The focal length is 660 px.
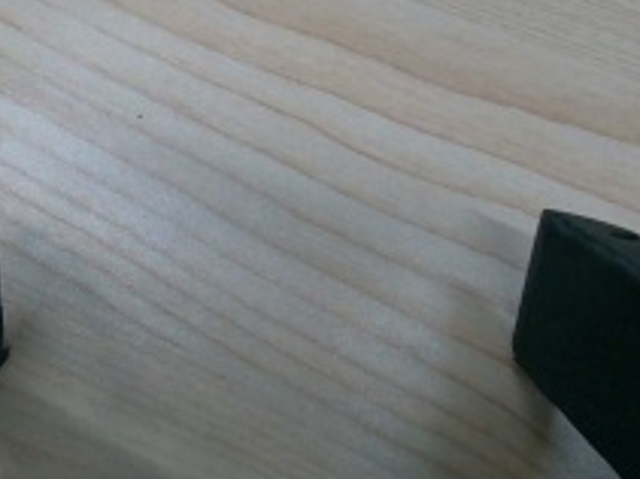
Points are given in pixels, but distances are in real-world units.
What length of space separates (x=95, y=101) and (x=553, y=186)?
0.082 meters

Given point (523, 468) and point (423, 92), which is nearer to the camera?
point (523, 468)

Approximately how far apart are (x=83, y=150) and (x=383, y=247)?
5.4cm

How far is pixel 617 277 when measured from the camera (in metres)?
0.079

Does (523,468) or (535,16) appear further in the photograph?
(535,16)

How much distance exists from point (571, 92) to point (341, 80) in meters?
0.043

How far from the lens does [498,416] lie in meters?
0.103

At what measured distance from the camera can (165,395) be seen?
0.313 feet

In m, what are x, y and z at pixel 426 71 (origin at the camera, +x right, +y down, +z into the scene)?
(0.019, -0.032, 0.130)

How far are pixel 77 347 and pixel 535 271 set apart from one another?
6.5cm

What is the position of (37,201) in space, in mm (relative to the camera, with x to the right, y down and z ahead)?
(-48, -6, 105)

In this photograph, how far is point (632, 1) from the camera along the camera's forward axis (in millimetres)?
146

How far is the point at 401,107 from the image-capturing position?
0.411 feet

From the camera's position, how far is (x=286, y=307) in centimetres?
10.5

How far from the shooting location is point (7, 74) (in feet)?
0.379

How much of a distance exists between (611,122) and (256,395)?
0.083 metres

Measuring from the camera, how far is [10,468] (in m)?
0.087

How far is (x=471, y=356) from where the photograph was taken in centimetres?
10.6

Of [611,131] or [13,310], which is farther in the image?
[611,131]

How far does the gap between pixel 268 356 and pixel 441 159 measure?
0.156 feet

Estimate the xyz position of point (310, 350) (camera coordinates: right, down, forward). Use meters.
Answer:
(-0.002, 0.017, 0.102)
